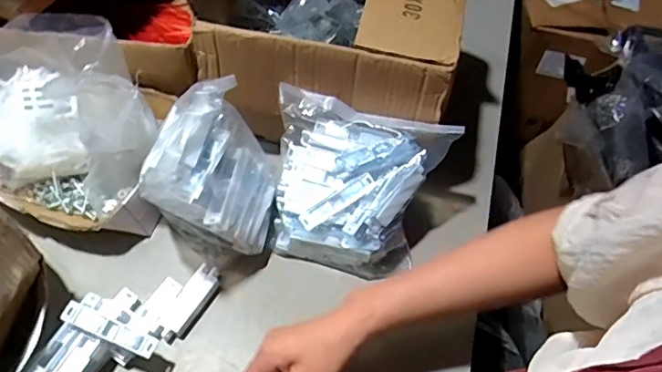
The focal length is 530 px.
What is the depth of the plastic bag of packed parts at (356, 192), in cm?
62.5
